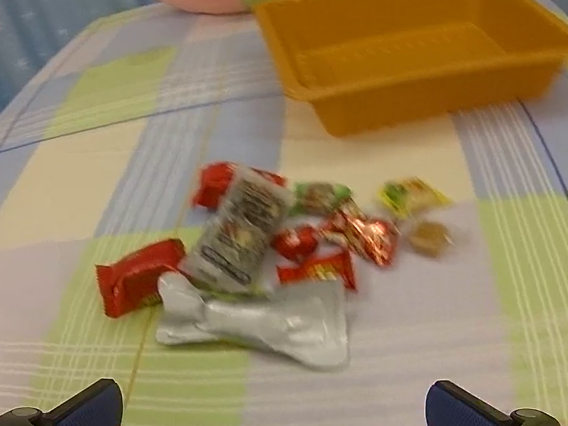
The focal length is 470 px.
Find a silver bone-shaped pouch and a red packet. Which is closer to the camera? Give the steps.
Silver bone-shaped pouch: pixel (259, 326), depth ≈ 25.8 cm
Red packet: pixel (137, 275), depth ≈ 28.5 cm
Comparison: 25.8 < 28.5
Closer: silver bone-shaped pouch
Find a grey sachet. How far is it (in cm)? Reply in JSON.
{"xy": [240, 239], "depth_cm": 29.1}
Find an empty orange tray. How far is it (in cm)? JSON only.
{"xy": [400, 95], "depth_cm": 33.7}
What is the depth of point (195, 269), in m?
0.282
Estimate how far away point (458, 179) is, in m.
0.322
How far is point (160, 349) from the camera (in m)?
0.284
